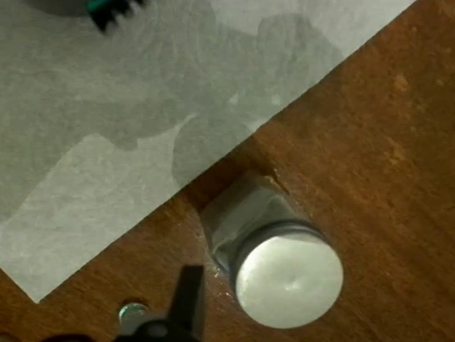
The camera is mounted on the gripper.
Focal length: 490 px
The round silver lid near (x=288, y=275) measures 4.1 cm across.
